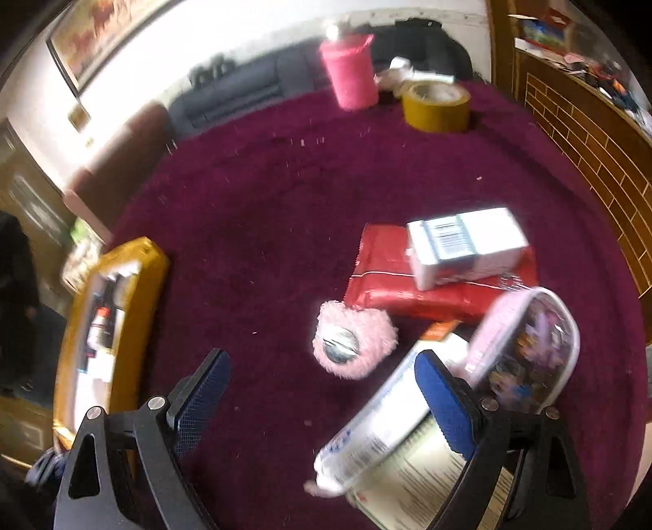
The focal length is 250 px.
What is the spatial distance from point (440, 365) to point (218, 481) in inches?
7.88

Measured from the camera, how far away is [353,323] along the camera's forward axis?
15.8 centimetres

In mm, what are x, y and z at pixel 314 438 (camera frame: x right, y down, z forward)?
(-5, 113, 154)

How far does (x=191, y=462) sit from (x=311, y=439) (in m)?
0.12

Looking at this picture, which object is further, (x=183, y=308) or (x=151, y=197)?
(x=151, y=197)

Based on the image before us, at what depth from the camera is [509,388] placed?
10.5 cm

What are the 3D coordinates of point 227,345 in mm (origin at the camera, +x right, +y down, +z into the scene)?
(-87, 59, 213)

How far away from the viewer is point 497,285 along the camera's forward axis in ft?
0.48

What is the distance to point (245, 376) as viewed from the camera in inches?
7.60

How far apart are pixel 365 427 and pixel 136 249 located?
361 millimetres

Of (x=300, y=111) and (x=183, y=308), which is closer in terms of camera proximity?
(x=183, y=308)

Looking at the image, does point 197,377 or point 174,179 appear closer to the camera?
point 197,377

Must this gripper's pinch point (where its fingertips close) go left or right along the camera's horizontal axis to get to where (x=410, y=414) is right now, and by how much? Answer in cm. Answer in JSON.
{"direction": "right", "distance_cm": 4.9}

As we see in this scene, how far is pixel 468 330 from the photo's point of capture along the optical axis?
158 millimetres

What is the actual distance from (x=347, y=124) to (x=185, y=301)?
0.36 m

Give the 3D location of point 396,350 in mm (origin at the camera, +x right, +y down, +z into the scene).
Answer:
(54, 50, 172)

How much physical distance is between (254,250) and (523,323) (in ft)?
0.82

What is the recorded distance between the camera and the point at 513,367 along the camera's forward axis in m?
0.11

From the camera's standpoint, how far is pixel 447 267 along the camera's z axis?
14.0 cm

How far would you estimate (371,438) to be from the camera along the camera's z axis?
4.85 inches

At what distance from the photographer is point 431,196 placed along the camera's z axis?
0.23 metres

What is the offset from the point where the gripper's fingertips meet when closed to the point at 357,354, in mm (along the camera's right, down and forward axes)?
(22, 10, 25)

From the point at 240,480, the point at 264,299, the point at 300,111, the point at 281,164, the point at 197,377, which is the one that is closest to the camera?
the point at 197,377

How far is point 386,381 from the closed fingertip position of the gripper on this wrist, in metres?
0.07

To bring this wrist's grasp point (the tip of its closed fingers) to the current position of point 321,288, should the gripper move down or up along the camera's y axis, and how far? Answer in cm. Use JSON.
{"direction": "up", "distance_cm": 3.1}

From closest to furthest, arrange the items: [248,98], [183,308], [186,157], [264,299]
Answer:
1. [264,299]
2. [183,308]
3. [186,157]
4. [248,98]

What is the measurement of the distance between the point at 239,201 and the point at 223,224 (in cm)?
4.2
